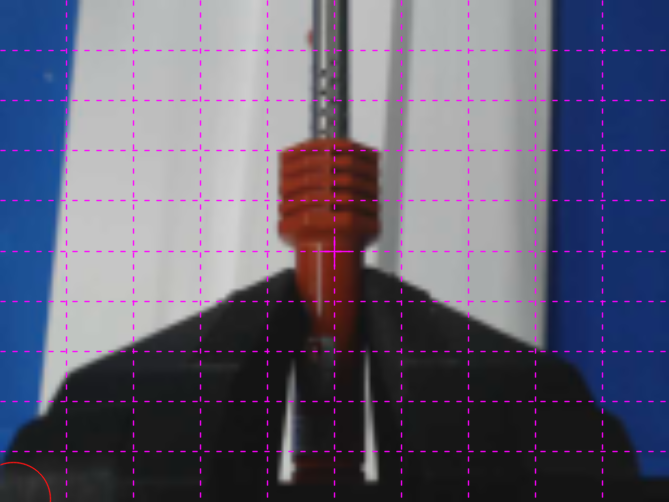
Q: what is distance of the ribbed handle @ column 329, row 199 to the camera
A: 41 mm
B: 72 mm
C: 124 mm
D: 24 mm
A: C
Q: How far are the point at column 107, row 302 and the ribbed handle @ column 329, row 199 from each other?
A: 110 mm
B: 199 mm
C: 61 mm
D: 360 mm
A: B
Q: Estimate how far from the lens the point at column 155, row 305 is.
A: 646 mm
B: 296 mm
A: B
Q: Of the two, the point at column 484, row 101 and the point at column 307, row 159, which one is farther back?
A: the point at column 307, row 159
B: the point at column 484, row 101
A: B
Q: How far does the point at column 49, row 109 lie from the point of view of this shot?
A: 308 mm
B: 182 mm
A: A
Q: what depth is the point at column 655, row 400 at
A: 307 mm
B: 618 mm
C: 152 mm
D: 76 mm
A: A
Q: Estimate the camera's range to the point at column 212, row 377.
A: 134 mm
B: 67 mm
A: B
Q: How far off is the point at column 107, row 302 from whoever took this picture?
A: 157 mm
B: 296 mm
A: B
